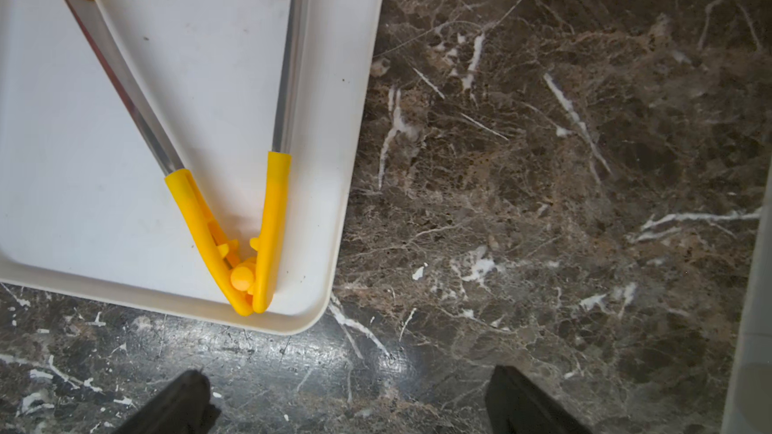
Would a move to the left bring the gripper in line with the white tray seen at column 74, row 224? Yes.
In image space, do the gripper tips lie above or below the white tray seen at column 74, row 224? Below.
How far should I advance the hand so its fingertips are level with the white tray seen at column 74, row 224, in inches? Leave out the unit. 5.2
